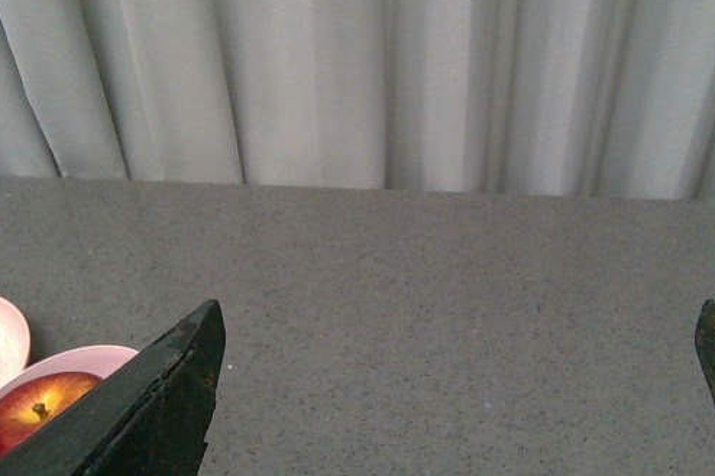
**Question:** Must the end effector translate rightward to align with the bowl at (100,359)? Format: JSON
**Answer:** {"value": false}

**Question:** In this wrist-cam shot, should you move up or down to point straight at the apple? Format: JSON
**Answer:** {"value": "down"}

**Question:** Please estimate how far the apple lies ahead of the gripper tips along its pointing axis. (in cm) Format: JSON
**Answer:** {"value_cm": 17}

